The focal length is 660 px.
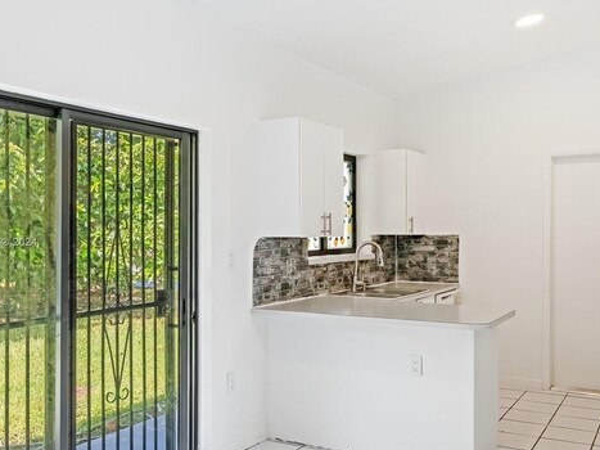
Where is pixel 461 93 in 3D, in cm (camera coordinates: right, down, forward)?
(143, -116, 591)

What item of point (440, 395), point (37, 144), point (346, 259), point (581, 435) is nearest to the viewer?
point (37, 144)

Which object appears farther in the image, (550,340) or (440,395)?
(550,340)

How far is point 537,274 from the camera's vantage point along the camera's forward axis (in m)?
5.59

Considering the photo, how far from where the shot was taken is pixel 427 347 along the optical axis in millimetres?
3691

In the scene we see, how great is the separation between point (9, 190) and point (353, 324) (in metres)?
2.05

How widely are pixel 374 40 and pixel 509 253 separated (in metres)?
2.34

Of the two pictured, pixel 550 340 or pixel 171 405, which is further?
pixel 550 340

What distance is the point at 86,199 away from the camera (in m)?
3.09

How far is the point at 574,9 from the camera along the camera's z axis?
14.8 feet

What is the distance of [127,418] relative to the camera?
133 inches

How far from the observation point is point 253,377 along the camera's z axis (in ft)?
13.4

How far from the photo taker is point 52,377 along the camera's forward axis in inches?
116

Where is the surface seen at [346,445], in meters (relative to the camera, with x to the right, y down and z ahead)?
(0.28, 1.32, 3.93)

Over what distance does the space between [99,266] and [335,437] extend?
1.79 metres

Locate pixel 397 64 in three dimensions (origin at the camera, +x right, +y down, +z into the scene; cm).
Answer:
(75, -122, 511)

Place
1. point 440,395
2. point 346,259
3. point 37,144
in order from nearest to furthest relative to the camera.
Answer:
point 37,144
point 440,395
point 346,259

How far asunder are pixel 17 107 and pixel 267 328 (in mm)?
2118

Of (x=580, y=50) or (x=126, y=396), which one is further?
(x=580, y=50)

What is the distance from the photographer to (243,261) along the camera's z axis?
402cm

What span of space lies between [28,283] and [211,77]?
1.58 meters

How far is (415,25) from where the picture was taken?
14.0ft

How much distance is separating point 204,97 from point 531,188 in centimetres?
317
